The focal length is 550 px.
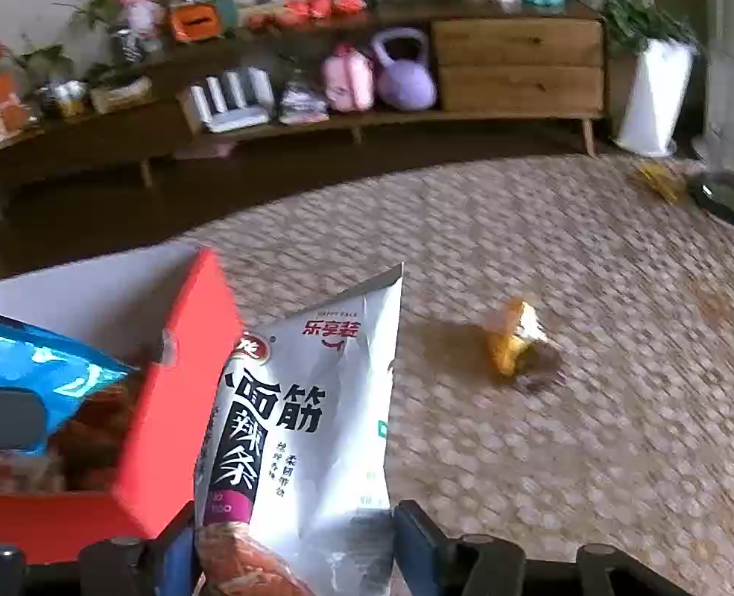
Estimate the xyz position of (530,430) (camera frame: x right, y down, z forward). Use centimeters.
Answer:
(11.1, 8.5, 35.5)

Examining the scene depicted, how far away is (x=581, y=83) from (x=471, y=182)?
3.888 feet

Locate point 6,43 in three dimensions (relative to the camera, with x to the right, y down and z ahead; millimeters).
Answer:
(-1528, -1212, 1919)

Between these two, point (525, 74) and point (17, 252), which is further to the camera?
point (17, 252)

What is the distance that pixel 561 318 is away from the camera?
1.423 ft

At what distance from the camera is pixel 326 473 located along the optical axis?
0.13 m

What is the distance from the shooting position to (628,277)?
463mm

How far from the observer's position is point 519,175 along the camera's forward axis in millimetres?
624

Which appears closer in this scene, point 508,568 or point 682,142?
point 508,568

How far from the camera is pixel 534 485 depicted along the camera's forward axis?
1.057 ft

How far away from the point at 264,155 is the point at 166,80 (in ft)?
1.50

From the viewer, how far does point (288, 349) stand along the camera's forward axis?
0.502 feet

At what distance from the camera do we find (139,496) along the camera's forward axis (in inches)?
9.77

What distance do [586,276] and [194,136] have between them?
5.516 ft

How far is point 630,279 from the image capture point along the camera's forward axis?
18.20 inches

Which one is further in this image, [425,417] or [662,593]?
[425,417]

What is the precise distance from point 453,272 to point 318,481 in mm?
386

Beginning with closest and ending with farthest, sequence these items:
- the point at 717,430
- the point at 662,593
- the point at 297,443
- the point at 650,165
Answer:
1. the point at 662,593
2. the point at 297,443
3. the point at 717,430
4. the point at 650,165

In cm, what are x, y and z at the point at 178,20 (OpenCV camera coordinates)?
(-59.9, -96.7, 165.7)

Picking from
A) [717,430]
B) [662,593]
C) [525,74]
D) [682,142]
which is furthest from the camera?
[682,142]

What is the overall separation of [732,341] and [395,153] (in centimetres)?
151.5

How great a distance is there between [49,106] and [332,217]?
6.417 feet

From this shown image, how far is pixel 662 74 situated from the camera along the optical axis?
144.6 cm
